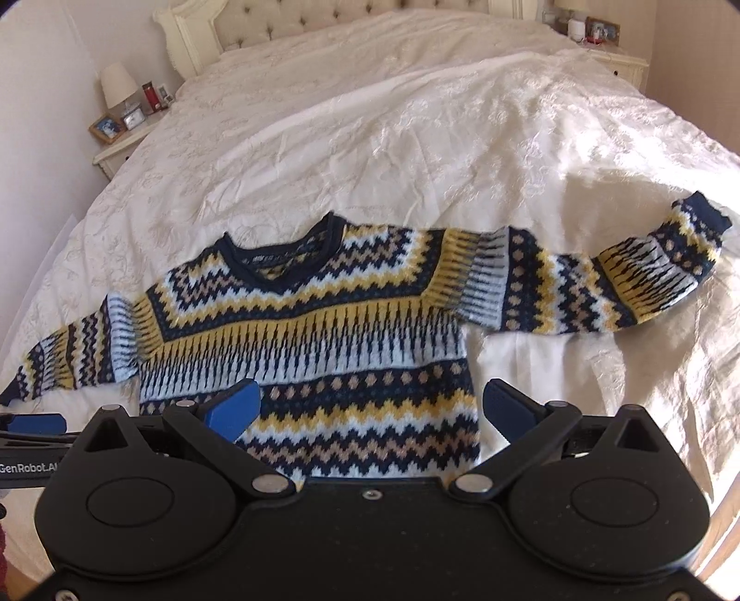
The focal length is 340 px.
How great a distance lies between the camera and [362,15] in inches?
45.48

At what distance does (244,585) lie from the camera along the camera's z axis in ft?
0.108

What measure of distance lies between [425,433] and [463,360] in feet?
0.246

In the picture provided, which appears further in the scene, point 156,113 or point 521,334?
point 156,113

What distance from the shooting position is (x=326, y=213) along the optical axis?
0.474m

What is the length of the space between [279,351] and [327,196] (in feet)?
0.821

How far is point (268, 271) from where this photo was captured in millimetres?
436

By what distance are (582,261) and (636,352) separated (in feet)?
0.411

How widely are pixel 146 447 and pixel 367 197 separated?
46.0cm

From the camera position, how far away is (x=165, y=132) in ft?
2.786

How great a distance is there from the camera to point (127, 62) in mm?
1133

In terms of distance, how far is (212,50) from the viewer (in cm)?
120.5

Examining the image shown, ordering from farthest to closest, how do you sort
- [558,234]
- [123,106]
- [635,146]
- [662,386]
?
1. [123,106]
2. [635,146]
3. [558,234]
4. [662,386]

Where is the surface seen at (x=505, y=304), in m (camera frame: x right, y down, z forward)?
(0.137, 0.000, 0.340)

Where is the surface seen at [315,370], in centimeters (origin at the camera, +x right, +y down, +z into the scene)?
(-5.9, 6.6, 34.1)

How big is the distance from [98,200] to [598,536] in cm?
105.7

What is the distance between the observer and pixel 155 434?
7.5cm

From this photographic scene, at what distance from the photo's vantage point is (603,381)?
0.270 metres

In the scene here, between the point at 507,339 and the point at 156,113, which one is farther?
the point at 156,113

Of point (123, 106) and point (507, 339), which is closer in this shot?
point (507, 339)

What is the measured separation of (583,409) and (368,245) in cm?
30.7

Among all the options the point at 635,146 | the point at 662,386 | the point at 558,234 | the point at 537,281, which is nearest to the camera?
the point at 662,386

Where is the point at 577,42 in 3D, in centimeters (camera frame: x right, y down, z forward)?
(98.1, -126.0, 106.2)
